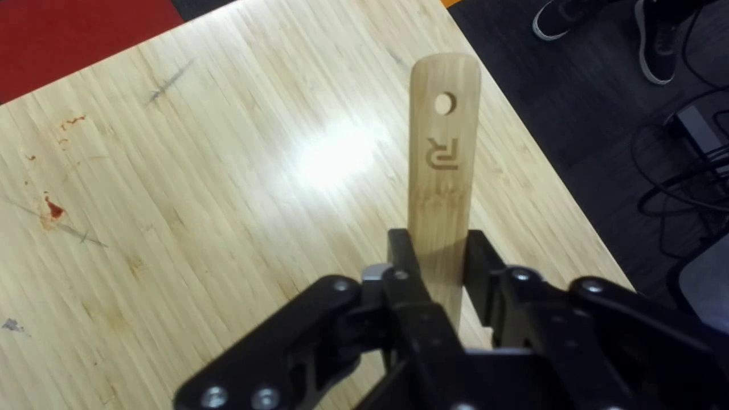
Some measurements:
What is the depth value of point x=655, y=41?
130.2cm
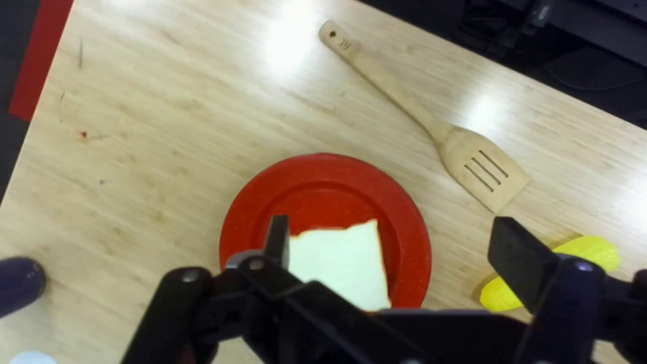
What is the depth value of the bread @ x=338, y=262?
44.4cm
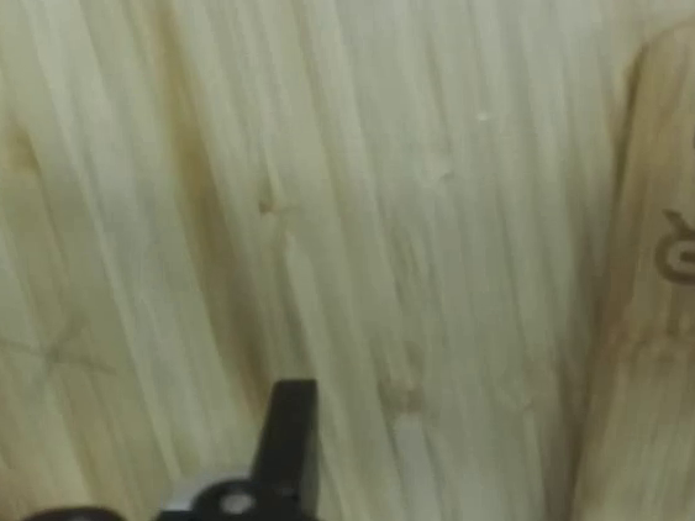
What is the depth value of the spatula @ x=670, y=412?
14.7cm
